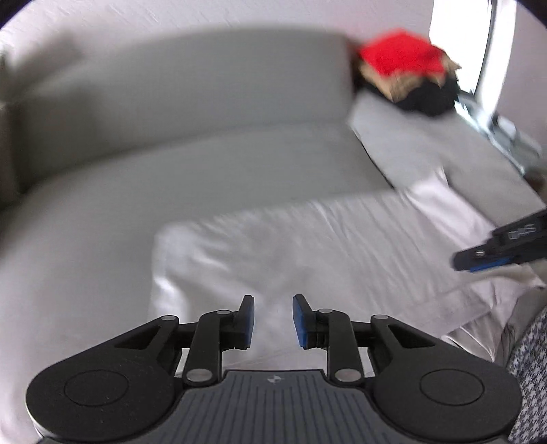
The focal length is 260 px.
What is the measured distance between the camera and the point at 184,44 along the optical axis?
391 millimetres

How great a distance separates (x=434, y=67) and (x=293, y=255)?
20.76 inches

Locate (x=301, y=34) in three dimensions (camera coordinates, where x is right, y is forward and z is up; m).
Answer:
(0.056, 0.428, 0.453)

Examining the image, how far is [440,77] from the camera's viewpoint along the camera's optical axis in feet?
1.276

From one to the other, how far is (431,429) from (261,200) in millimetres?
326

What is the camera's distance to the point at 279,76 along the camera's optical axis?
18.40 inches

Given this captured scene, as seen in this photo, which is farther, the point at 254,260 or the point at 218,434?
the point at 254,260

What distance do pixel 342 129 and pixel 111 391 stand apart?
1.876 ft

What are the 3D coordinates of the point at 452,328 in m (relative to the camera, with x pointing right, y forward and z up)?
(0.175, 0.197, -0.089)

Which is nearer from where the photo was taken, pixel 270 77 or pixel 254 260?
pixel 254 260

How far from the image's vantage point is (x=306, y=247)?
0.284 meters

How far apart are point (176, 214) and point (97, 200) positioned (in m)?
0.177

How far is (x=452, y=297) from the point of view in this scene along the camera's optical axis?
224mm

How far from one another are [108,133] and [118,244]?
0.325 m

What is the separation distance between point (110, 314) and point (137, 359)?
0.713ft

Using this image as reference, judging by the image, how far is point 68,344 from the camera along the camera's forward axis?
7.50 inches

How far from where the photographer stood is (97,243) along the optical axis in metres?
0.290

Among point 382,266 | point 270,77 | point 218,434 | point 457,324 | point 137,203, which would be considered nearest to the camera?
point 218,434

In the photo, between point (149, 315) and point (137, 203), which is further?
point (137, 203)

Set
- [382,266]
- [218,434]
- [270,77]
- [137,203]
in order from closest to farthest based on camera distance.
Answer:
1. [218,434]
2. [382,266]
3. [137,203]
4. [270,77]

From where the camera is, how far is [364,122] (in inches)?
19.35

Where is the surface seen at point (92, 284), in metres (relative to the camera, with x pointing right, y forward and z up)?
(-0.223, 0.246, -0.055)

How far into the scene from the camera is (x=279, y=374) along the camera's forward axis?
2.39 inches
